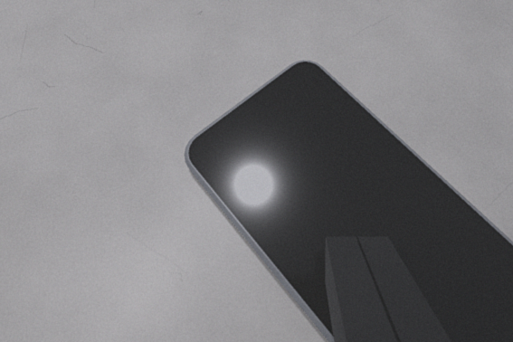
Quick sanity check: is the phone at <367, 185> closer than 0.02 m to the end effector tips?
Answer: No.
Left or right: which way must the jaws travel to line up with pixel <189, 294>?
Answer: Left.
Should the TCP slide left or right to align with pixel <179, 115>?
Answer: Left.
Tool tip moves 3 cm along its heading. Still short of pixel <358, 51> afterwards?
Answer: Yes.
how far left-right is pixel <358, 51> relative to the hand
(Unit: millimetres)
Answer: Right: 11 mm.
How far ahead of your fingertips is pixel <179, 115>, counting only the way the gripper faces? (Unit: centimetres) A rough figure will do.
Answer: About 5 cm.
